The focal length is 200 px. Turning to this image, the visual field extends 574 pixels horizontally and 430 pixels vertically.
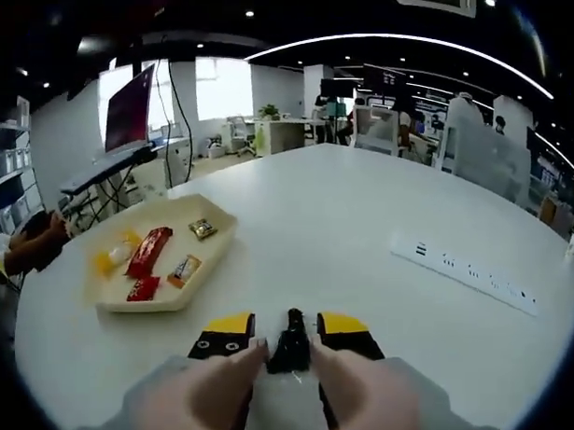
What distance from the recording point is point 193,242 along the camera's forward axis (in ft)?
0.723

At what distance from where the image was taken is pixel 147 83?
0.345m

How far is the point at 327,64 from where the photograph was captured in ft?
15.517

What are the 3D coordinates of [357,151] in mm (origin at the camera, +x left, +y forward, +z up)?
(-276, 717, 252)

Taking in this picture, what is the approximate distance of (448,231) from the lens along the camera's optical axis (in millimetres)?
235

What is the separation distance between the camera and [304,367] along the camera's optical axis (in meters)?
0.103

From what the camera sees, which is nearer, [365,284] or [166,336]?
[166,336]

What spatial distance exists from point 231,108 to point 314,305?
538.6 centimetres

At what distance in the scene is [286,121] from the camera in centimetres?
329.3

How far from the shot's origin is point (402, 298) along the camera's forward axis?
0.148 m

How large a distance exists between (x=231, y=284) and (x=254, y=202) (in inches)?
6.78

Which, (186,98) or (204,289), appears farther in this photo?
(186,98)

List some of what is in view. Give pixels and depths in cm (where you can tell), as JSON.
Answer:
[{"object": "tray", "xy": [209, 256], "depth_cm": 16.0}, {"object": "white power strip", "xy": [467, 274]}, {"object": "small red packet", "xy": [143, 288], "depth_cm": 13.5}, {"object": "red bar", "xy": [148, 251], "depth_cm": 18.1}]

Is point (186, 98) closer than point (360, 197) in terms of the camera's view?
No

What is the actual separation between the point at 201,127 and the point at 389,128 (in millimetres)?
4194

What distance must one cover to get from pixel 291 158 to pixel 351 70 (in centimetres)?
667.2

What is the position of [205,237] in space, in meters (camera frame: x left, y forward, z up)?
(0.100, 0.228, -0.027)

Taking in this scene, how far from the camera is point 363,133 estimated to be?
65.05 inches
